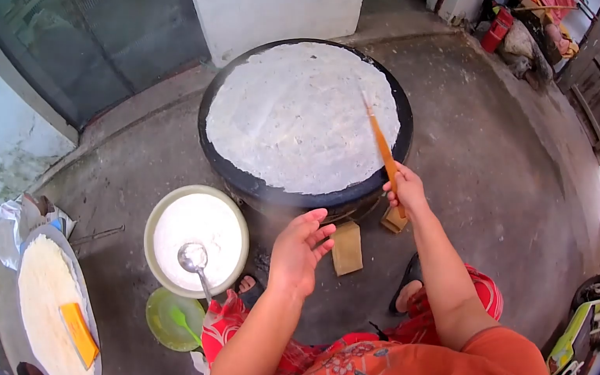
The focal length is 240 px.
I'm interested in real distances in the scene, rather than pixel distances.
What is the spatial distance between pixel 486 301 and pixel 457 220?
615 mm

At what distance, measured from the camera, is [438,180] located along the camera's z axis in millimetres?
905

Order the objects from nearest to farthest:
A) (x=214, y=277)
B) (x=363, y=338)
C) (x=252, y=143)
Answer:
(x=363, y=338) < (x=252, y=143) < (x=214, y=277)

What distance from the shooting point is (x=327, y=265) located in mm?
750

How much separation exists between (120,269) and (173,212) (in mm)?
393

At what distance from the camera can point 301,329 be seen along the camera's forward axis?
67.8 centimetres

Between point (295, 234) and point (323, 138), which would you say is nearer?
point (295, 234)

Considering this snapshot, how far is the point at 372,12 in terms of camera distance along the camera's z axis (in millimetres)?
1190

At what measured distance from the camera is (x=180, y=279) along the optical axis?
0.617 metres

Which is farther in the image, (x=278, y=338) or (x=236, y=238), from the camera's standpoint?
(x=236, y=238)

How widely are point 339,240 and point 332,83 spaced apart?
45.4 centimetres

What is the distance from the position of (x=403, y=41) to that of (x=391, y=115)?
1.008 meters

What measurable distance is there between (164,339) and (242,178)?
61.4 centimetres

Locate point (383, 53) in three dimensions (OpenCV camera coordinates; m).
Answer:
(0.476, -0.735, 1.132)

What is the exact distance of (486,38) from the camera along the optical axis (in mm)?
1313

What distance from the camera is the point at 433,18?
4.300 ft

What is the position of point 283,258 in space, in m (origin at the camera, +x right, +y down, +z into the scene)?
(-0.020, 0.086, 0.281)

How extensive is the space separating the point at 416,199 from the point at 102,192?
1.171 meters

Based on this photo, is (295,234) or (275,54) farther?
(275,54)

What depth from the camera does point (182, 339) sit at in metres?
0.593

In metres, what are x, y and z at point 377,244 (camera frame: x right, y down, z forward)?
(0.274, 0.201, 0.803)

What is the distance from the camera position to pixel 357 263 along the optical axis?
699mm

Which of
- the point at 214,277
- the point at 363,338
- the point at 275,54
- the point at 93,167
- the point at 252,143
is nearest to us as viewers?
the point at 363,338
